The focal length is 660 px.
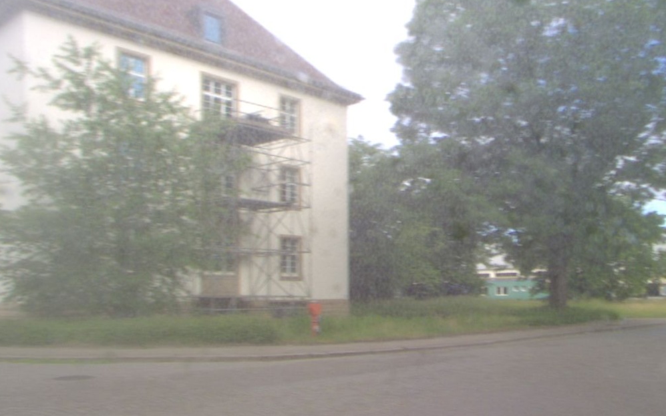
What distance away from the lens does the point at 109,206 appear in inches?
874

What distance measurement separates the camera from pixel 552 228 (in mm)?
27247

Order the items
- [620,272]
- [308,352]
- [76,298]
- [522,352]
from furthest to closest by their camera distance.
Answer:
[620,272]
[76,298]
[308,352]
[522,352]

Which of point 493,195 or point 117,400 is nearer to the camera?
point 117,400

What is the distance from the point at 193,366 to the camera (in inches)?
582

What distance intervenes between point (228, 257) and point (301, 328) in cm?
684

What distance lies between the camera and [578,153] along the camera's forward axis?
28939 mm

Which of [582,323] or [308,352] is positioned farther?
[582,323]

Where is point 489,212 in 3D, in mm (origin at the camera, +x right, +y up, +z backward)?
(6044, -134, -25007)

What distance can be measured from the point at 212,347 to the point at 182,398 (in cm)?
863

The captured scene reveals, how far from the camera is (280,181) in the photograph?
3425 cm

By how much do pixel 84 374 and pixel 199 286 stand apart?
18.1m

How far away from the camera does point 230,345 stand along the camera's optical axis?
18.2 m

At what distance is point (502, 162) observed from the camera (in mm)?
31399

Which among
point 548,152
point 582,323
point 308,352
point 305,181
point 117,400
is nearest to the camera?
point 117,400

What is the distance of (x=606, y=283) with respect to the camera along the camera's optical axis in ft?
183

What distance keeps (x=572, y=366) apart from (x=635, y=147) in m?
19.9

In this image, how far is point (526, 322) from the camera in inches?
1019

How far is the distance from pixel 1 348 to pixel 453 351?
12244 millimetres

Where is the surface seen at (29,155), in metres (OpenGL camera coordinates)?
(-9.64, 1.53, -22.60)

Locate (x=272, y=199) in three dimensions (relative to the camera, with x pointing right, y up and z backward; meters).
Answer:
(-2.97, 0.33, -33.79)

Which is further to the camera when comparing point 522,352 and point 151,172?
point 151,172

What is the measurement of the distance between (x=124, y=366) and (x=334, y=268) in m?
22.4
